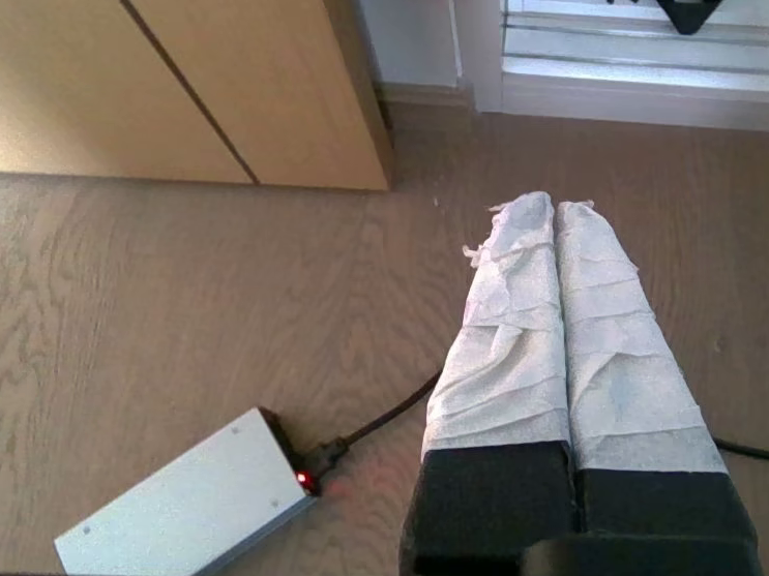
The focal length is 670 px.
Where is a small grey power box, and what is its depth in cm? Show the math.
Pixel: (213, 502)
Edge pixels: (154, 473), (217, 568)
Apparent size = √((217 - 154)² + (568 - 473)²) = 114 px
Real size ≈ 10.6 cm
Distance = focal length · real size / apparent size = 670 · 10.6 / 114 = 62.3 cm
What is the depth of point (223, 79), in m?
0.588
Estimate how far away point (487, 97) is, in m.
0.804
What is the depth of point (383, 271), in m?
0.752
